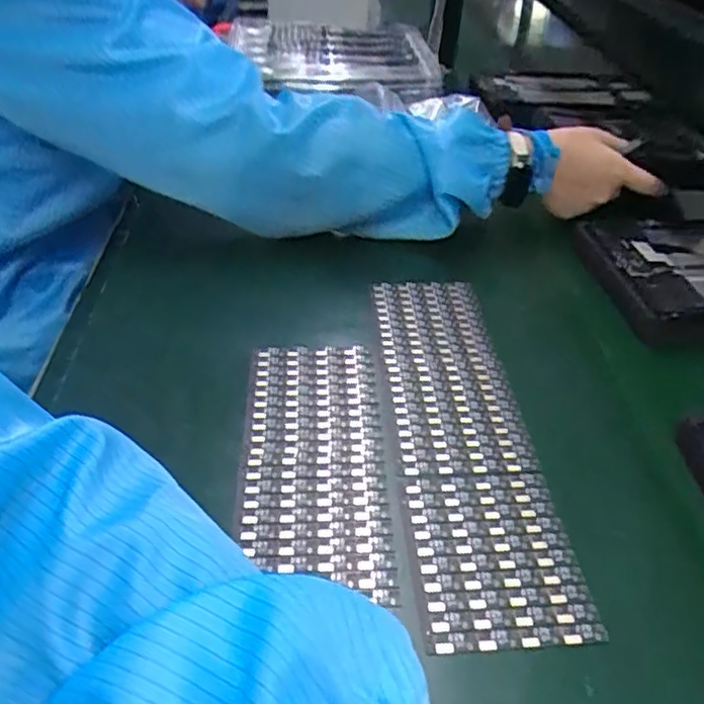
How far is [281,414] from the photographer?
413mm

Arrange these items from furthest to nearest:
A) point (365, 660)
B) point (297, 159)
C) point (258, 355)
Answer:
1. point (297, 159)
2. point (258, 355)
3. point (365, 660)

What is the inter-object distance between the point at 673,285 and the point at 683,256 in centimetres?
3.9

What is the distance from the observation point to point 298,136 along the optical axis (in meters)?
0.508

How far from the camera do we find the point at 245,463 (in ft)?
1.245

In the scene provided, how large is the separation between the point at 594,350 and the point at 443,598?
1.056 feet

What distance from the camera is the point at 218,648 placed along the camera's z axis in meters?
0.226

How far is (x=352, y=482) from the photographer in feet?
1.207

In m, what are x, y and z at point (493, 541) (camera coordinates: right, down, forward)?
(0.073, 0.098, 0.340)

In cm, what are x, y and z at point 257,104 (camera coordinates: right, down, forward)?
(-7.3, -19.1, 51.1)

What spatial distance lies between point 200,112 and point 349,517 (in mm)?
351

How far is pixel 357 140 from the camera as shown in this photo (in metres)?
0.535

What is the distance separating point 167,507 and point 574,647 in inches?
7.54

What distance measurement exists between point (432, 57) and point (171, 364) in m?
0.606

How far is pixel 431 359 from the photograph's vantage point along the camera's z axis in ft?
1.491

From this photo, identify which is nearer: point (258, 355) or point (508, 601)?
point (508, 601)

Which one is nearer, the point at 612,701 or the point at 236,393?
the point at 612,701

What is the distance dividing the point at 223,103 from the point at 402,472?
0.329 meters

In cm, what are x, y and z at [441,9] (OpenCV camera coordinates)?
(10.9, -41.5, 80.2)

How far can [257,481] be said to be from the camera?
1.216 feet

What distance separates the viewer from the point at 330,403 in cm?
42.0

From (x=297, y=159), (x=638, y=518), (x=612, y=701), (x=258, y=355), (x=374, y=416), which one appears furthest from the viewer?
(x=297, y=159)
